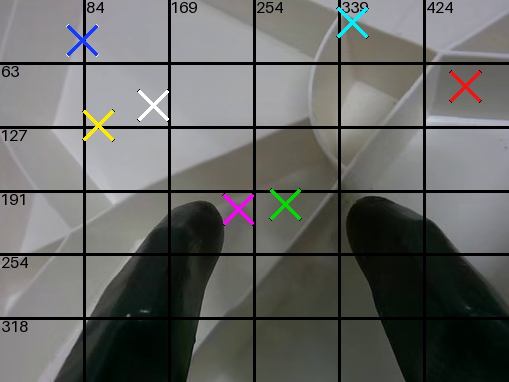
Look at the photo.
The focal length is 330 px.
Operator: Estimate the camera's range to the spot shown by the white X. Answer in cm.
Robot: 17.1
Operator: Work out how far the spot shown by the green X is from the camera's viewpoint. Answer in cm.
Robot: 12.0
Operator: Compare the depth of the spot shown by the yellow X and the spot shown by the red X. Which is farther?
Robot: spot shown by the yellow X
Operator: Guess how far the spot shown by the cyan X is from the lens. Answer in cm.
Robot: 14.1
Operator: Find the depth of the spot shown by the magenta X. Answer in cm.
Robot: 13.2
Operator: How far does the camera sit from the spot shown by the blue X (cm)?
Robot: 20.7
